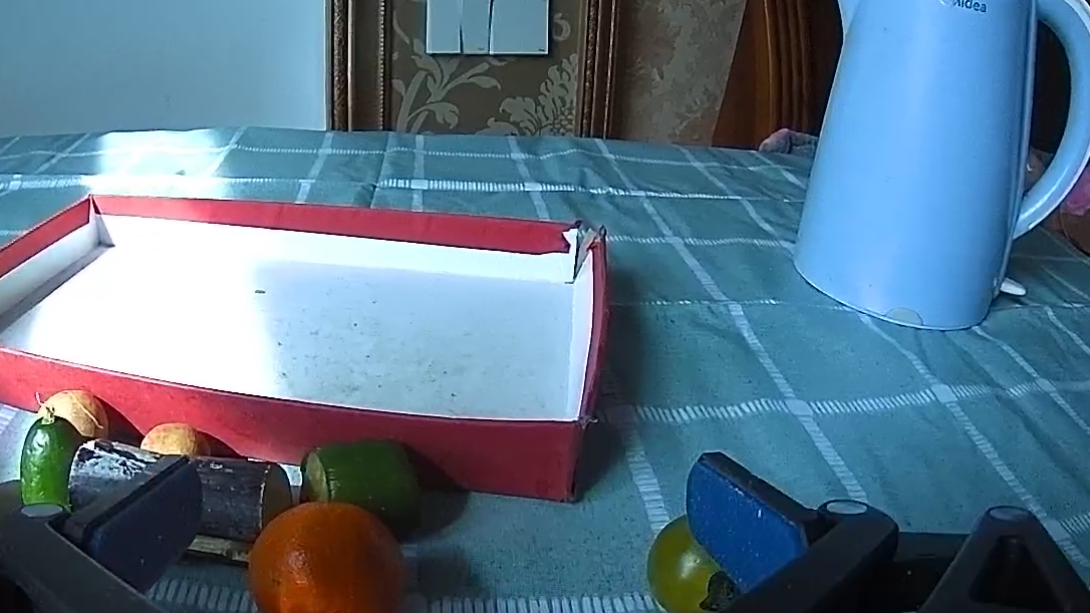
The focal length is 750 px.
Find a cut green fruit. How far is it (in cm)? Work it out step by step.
Position in the image: (372, 476)
Edge pixels: (308, 454), (420, 499)
Size in the image = √((420 - 308)² + (499 - 454)²) = 121 px
Physical size ≈ 3.9 cm
Distance = focal length × physical size / size in the image = 750 × 3.9 / 121 = 24.2 cm
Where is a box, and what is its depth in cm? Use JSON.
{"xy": [278, 326], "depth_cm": 37.3}
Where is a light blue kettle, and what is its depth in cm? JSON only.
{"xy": [918, 205], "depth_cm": 38.1}
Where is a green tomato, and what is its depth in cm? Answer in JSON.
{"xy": [679, 567], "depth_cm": 20.3}
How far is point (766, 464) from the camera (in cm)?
28.2
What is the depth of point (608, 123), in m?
1.088
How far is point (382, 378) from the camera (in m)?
0.335
